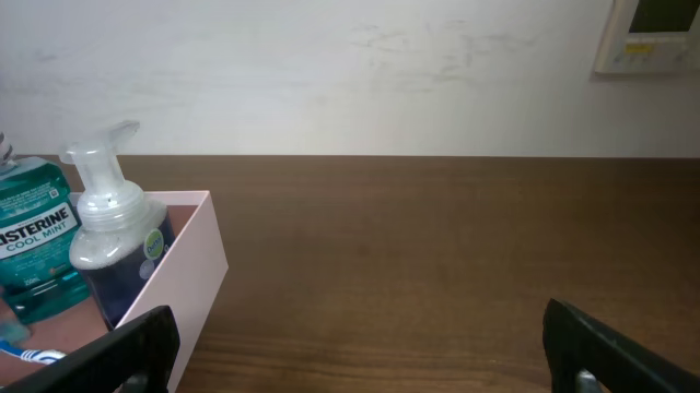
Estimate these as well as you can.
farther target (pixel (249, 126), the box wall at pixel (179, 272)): Pixel (249, 126)
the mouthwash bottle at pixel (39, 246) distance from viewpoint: 29.7 cm
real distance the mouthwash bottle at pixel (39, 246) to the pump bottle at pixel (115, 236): 11.0 cm
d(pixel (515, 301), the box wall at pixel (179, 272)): 29.0 cm
